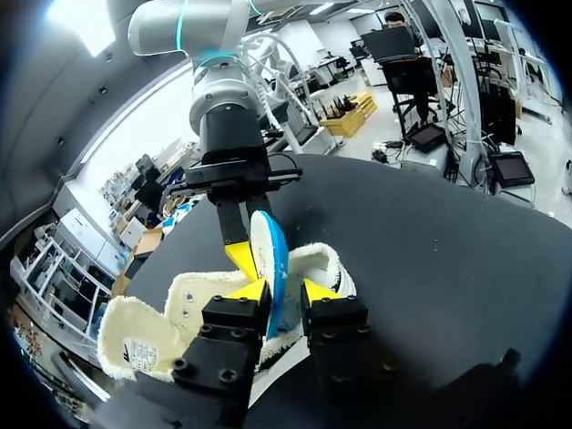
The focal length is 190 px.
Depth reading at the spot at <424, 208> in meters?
approximately 0.17m
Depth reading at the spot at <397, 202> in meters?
approximately 0.20m
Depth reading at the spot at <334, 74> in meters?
approximately 4.82m
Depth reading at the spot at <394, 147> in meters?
approximately 1.46m
